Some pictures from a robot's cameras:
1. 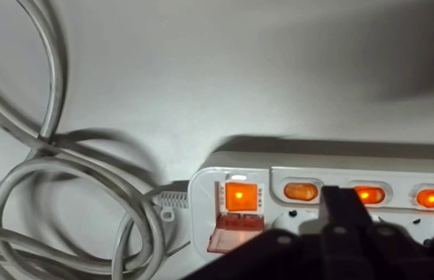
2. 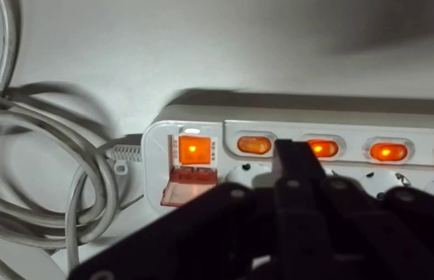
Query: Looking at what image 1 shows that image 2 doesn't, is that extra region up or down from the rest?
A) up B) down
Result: A)
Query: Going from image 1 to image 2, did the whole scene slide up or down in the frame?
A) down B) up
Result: B)
